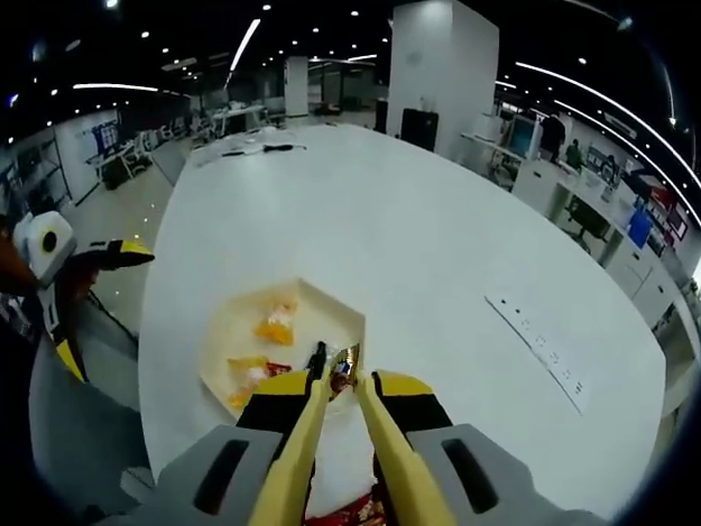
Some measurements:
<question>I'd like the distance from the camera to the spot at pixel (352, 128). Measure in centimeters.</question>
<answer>~146.9 cm</answer>
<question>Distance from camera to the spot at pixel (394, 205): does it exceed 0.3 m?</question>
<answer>Yes</answer>
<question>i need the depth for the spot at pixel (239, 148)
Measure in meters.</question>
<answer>~1.010 m</answer>
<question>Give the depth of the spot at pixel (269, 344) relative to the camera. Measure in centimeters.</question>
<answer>~28.5 cm</answer>
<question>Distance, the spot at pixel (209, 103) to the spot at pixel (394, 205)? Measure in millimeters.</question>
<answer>~6209 mm</answer>
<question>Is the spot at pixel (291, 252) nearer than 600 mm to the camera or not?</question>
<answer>Yes</answer>
